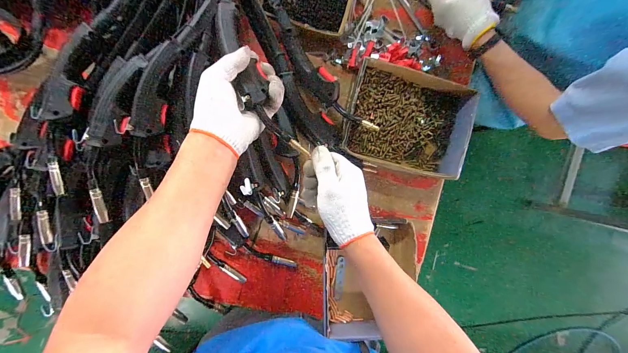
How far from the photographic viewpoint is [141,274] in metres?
0.291

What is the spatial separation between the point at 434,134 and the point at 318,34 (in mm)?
319

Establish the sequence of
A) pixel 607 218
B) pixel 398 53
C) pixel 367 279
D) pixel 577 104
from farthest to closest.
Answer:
pixel 607 218, pixel 398 53, pixel 577 104, pixel 367 279

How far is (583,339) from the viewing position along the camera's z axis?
151.8 centimetres

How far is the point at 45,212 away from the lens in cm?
45.7

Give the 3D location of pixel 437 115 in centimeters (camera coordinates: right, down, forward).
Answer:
(26.9, -13.4, 60.6)

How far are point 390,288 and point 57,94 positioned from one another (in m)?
0.567

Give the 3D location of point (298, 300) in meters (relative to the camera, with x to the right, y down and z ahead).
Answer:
(-0.035, 0.275, 0.617)

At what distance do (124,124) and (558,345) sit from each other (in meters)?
2.334

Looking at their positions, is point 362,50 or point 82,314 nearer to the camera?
point 82,314

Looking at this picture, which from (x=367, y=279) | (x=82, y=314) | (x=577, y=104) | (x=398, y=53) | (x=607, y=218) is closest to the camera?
(x=82, y=314)

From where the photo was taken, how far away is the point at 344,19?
54.7 centimetres

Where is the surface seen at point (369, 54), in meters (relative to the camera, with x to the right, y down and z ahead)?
(0.115, -0.253, 0.573)

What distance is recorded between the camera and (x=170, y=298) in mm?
314

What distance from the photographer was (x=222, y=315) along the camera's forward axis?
1.989 feet

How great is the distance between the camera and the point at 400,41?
585 millimetres

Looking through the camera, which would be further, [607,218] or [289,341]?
[607,218]

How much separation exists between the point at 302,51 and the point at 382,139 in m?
0.239

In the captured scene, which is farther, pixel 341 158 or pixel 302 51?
pixel 302 51

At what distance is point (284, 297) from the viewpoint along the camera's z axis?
615 mm

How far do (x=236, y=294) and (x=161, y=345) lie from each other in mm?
172

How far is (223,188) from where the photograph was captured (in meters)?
0.360

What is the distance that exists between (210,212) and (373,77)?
0.409 metres
